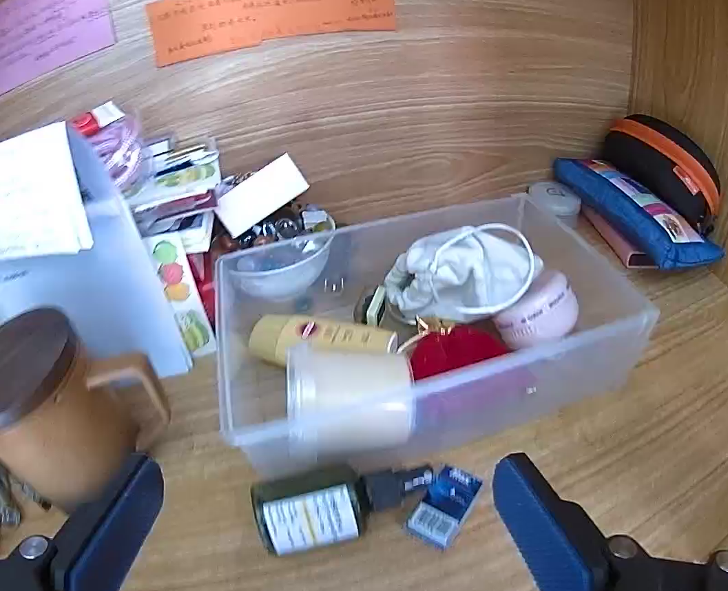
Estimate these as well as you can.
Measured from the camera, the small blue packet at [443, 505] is 209 mm away.
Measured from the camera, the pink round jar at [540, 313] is 256 mm away.
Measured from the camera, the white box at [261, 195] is 315 mm away.
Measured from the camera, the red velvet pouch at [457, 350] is 272 mm away.
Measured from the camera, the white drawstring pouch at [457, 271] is 274 mm away.
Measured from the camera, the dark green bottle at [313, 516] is 180 mm away.
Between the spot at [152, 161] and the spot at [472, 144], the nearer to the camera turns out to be the spot at [152, 161].
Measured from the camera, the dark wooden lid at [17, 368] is 159 mm away.
